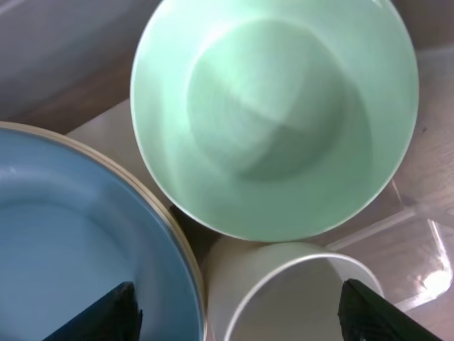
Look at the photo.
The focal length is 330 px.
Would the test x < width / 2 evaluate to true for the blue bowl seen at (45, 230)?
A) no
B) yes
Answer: B
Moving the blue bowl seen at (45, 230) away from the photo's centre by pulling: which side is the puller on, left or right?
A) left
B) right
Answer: A
